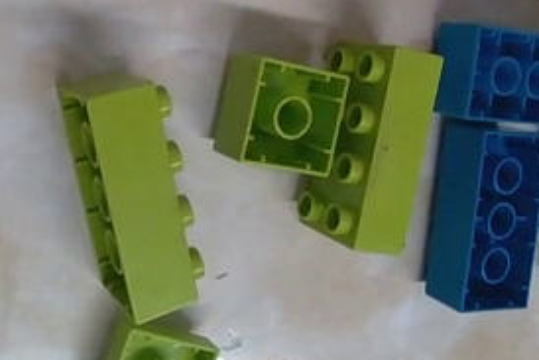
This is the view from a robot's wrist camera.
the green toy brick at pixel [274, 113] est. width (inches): 1.4
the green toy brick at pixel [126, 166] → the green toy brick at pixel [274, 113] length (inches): 2.0
